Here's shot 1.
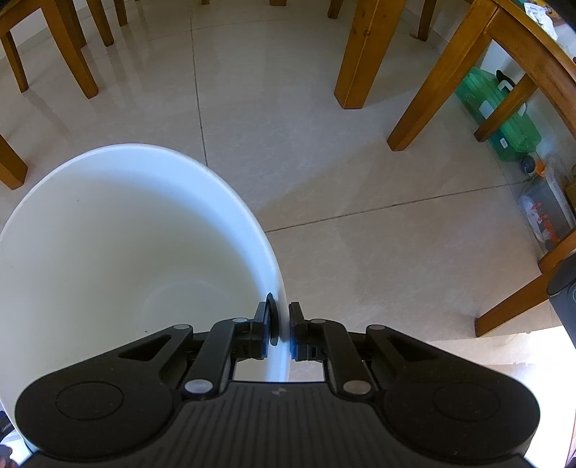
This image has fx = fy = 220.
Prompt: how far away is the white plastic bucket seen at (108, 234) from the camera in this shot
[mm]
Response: Around 174 millimetres.

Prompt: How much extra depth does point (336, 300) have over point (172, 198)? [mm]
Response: Around 230 millimetres.

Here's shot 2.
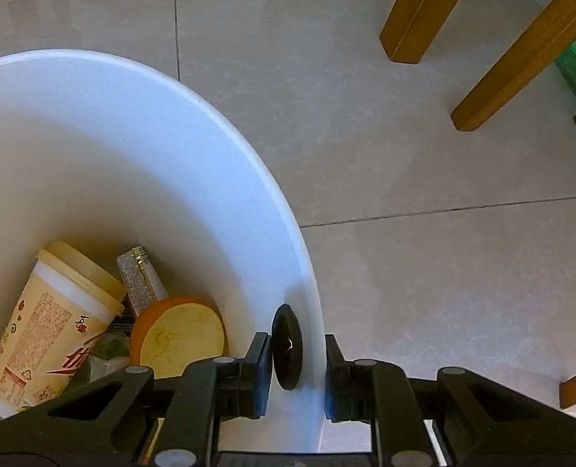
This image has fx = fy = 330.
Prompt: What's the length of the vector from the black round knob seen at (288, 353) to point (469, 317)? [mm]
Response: Around 377 millimetres.

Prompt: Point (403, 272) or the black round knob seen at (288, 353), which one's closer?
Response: The black round knob seen at (288, 353).

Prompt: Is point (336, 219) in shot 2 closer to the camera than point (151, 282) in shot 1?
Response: No.

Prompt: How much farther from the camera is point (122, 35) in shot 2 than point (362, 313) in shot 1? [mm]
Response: 65 millimetres.

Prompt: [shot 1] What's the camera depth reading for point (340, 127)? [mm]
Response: Around 512 millimetres.

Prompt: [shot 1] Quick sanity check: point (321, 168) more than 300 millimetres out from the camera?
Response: Yes.

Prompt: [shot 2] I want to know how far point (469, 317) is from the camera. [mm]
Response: Around 404 millimetres.

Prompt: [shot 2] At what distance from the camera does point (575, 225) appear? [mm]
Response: Around 503 millimetres.

